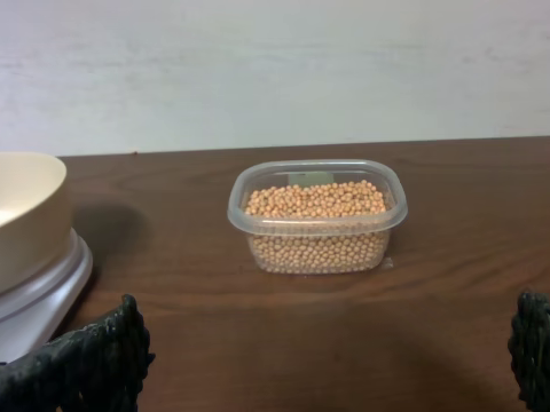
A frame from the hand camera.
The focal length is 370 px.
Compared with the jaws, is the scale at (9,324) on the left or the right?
Left, as far as I can tell.
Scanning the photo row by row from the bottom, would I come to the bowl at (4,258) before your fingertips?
No.
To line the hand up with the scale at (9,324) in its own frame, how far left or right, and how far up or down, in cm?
It's 23.6 centimetres to the left and 12.6 centimetres down in the gripper's frame.
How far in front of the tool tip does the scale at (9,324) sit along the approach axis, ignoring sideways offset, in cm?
Roughly 14.0 centimetres.
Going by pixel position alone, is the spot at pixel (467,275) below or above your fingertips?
The spot at pixel (467,275) appears above the fingertips in the picture.
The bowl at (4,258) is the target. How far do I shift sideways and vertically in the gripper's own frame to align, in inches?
The in-plane displacement from the gripper axis to the bowl at (4,258) amounts to 8.9 inches to the left and 2.8 inches down.
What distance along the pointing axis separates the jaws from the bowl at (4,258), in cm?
Looks like 14.6 centimetres.
